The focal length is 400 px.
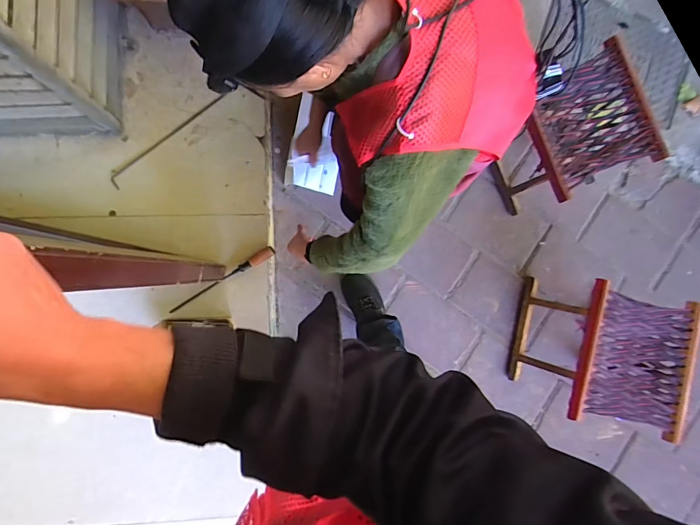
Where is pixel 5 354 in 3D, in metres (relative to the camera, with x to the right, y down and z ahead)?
(-0.172, 0.046, 0.199)

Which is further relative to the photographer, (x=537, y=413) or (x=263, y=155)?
(x=537, y=413)

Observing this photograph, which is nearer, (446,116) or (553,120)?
(446,116)

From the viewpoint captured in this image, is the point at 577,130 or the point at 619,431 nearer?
the point at 577,130

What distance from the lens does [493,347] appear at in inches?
54.46

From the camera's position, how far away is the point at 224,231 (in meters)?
1.133

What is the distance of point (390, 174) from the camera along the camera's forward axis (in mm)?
640

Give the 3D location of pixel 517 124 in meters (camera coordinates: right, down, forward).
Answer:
(0.304, -0.251, 0.725)

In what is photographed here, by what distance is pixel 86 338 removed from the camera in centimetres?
22.7

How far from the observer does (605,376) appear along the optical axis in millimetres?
1002

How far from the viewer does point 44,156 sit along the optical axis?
43.46 inches

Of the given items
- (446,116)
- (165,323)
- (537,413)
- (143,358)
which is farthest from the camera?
(537,413)

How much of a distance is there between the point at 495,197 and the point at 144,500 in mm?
1403

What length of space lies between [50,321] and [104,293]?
97.7cm

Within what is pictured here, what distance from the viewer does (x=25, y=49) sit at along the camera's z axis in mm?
711

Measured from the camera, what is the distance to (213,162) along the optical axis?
1.137 meters

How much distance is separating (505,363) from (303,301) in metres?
0.723

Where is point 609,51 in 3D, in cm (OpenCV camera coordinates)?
(70.6, -57.5, 108.4)

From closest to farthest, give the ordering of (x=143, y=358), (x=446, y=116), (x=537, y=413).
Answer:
1. (x=143, y=358)
2. (x=446, y=116)
3. (x=537, y=413)

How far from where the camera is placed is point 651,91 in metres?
1.598

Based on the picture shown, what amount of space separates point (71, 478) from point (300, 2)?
1267mm

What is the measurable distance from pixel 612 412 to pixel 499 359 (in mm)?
411

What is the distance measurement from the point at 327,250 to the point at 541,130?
67.5 centimetres
